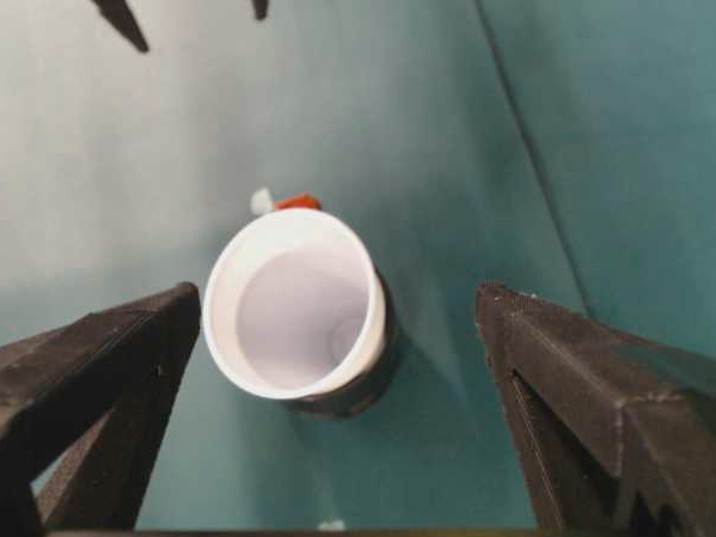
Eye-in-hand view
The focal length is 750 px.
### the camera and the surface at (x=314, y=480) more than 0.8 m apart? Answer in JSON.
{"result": false}

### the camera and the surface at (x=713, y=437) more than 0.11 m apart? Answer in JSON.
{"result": false}

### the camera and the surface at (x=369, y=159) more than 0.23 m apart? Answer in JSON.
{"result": true}

